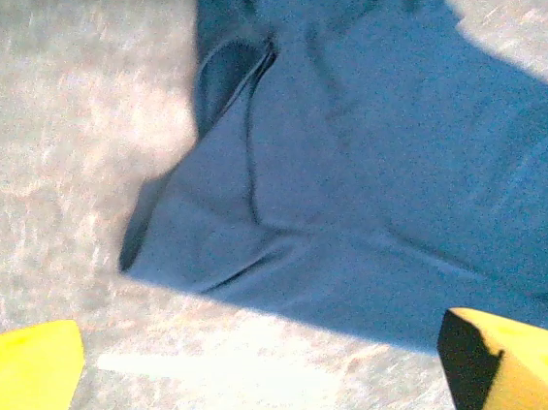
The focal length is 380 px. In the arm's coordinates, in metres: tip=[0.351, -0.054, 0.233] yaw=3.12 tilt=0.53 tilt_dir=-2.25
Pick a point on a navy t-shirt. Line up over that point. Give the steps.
Navy t-shirt: at (384, 177)
Going straight down, the gripper lands at: (171, 228)
Gap right in the image ≈ 0.200 m
Gap up in the image ≈ 0.033 m
Image right, in the arm's axes = (cos(yaw), sin(yaw)) = (cos(3.12), sin(3.12)) = (-1.000, 0.022)
Image up, in the arm's axes = (-sin(yaw), cos(yaw)) = (-0.022, -1.000)
Move = gap right × image right + gap up × image up = 0.200 × (-1.000, 0.022) + 0.033 × (-0.022, -1.000) = (-0.201, -0.029) m
Goal = tip + move = (0.351, -0.054) + (-0.201, -0.029) = (0.150, -0.083) m
Distance to move = √((-0.201)² + (-0.029)²) = 0.203 m
Lined up already (within 0.02 m)? 0.203 ≥ 0.02, so no
